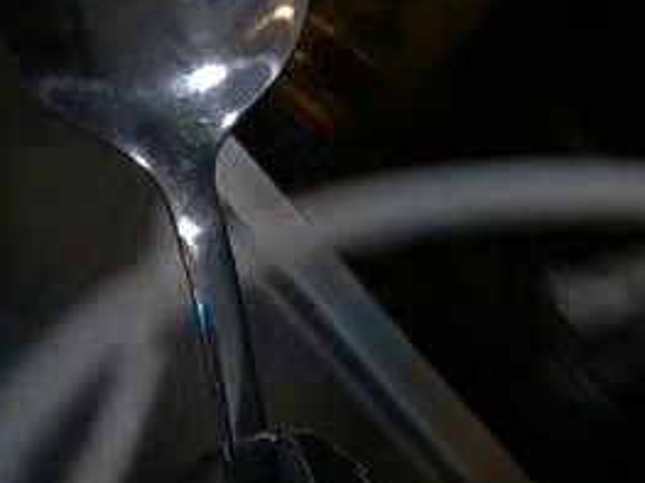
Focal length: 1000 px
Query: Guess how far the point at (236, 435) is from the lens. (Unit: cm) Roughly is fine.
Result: 11 centimetres
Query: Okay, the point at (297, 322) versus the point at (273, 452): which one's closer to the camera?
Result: the point at (273, 452)
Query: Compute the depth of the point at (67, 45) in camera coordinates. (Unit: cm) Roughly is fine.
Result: 13 centimetres
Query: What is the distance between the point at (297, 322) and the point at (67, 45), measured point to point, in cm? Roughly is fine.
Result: 23 centimetres
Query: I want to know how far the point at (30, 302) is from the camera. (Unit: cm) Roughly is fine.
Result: 38 centimetres
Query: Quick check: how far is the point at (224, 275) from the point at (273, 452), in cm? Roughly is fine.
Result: 3 centimetres
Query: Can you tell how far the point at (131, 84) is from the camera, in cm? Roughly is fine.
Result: 13 centimetres
